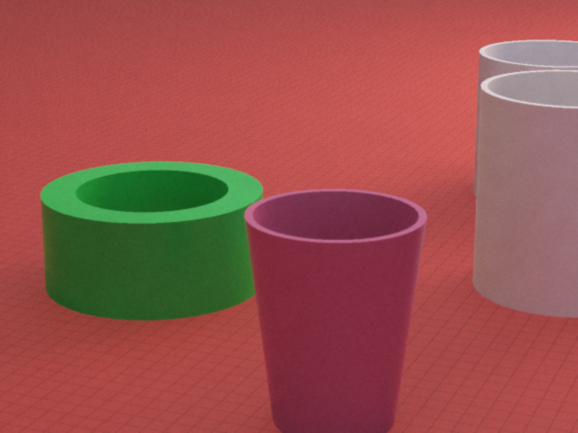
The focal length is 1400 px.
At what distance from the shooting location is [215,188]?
0.718 m

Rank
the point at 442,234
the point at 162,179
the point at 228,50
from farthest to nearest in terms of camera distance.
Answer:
1. the point at 228,50
2. the point at 442,234
3. the point at 162,179

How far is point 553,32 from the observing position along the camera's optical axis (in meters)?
1.417

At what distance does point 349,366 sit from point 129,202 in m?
0.247

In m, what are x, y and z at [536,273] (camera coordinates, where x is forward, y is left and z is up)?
(0.658, -0.117, -0.027)

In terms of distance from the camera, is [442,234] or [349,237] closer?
[349,237]

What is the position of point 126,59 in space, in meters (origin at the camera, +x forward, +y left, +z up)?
(1.276, 0.148, 0.143)

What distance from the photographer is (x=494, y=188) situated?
0.665m

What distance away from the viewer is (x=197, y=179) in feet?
2.383

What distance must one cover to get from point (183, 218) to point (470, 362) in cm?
14.8

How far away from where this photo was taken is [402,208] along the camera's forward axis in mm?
546

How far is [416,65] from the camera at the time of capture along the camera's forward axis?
125.0 cm

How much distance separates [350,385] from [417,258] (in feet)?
0.176

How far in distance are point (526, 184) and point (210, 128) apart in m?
0.412

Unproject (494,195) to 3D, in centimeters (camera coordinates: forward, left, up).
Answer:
(66.6, -9.8, 1.0)

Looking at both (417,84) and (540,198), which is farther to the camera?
(417,84)

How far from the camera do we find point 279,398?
0.536m

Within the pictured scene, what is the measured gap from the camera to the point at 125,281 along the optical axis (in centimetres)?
65.1

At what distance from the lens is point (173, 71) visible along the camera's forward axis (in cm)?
122.4

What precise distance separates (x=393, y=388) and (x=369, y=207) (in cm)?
7.3

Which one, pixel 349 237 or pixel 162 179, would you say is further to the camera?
pixel 162 179

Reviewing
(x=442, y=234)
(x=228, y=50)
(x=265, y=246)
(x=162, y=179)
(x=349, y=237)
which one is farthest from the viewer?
(x=228, y=50)

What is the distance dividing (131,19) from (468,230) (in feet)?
2.588
